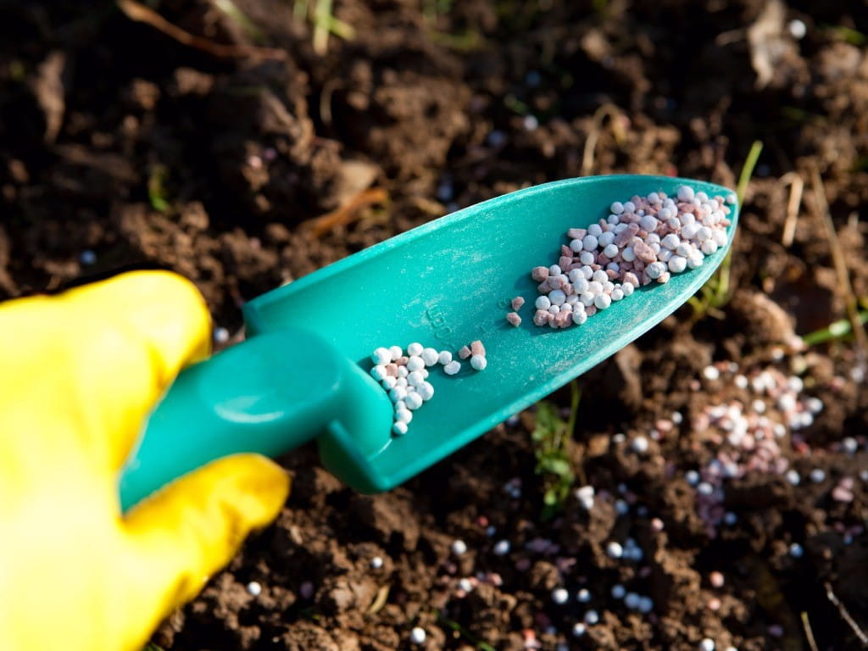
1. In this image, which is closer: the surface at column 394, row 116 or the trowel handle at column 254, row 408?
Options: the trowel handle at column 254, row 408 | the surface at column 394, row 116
the trowel handle at column 254, row 408
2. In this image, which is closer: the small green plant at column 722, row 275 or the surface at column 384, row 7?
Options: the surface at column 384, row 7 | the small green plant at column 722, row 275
the small green plant at column 722, row 275
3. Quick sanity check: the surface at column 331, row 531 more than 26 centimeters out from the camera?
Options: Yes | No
Yes
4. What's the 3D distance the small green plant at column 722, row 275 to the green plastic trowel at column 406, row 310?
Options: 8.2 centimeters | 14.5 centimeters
14.5 centimeters
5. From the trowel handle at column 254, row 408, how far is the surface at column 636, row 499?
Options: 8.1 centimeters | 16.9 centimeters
16.9 centimeters
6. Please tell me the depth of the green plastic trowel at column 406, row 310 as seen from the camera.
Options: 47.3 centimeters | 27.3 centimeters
47.3 centimeters
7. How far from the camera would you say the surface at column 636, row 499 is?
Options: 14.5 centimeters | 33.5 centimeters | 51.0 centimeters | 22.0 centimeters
51.0 centimeters
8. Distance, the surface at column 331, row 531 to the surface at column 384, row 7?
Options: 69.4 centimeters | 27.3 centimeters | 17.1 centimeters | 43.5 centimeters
27.3 centimeters
